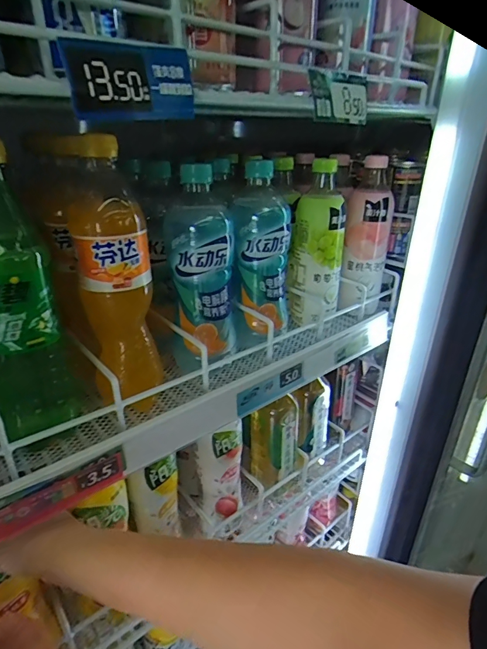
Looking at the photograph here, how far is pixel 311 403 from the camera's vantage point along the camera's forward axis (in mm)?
596

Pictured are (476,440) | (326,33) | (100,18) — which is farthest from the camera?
(476,440)

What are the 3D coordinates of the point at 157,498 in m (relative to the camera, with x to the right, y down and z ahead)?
(-0.097, 0.197, 0.455)

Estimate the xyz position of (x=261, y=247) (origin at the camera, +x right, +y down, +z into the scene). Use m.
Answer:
(0.020, -0.084, 0.437)

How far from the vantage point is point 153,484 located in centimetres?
43.8

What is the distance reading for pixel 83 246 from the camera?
31.6 centimetres

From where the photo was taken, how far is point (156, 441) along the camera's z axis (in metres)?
0.35

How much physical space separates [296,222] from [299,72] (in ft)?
0.66

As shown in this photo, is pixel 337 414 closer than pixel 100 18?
No

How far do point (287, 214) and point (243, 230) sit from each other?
0.06m

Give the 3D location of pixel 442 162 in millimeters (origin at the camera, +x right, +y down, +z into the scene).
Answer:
(212, -173, 429)

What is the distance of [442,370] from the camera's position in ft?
2.42

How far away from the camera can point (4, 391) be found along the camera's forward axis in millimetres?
317

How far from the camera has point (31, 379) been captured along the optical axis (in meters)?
0.32

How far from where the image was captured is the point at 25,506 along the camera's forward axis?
0.29m

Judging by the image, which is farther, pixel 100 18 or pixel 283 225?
pixel 283 225

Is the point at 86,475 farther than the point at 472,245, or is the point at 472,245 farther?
the point at 472,245

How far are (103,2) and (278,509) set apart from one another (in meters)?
0.60

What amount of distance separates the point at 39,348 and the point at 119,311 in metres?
0.07

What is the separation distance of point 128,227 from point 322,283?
27.5 centimetres

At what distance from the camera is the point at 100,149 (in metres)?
0.31

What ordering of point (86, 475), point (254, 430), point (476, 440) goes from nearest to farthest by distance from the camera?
point (86, 475) → point (254, 430) → point (476, 440)

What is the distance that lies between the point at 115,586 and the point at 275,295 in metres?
0.32
